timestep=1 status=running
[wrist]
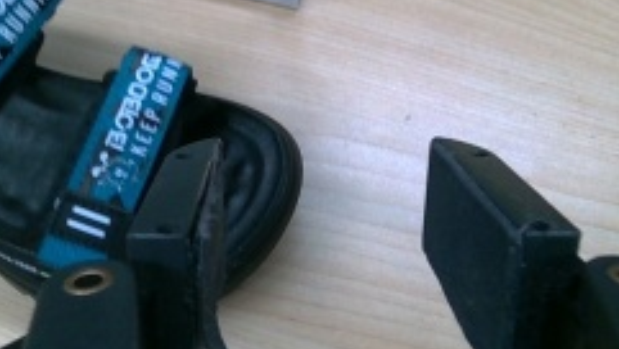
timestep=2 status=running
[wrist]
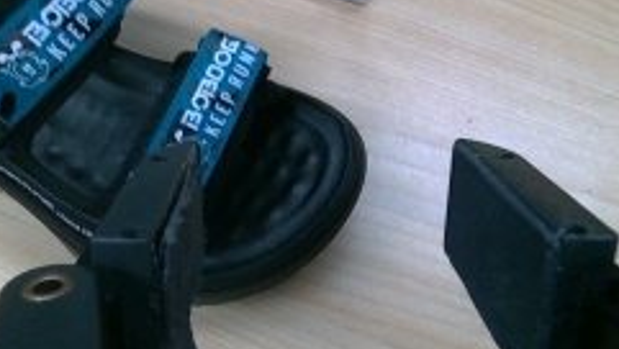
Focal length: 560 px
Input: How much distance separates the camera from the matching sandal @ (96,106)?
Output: Maybe 19.4 cm.
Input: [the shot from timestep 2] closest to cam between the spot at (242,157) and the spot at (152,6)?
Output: The nearer one is the spot at (242,157).
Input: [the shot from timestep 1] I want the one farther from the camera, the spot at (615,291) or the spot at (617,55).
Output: The spot at (617,55), I'd say.
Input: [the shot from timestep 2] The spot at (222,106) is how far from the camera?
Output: Estimated at 15.7 cm.
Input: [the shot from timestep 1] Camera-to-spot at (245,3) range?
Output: 24.0 cm from the camera.
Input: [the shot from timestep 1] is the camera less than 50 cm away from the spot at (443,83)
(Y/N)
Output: Y.
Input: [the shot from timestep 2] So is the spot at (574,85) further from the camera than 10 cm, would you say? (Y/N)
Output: Y.
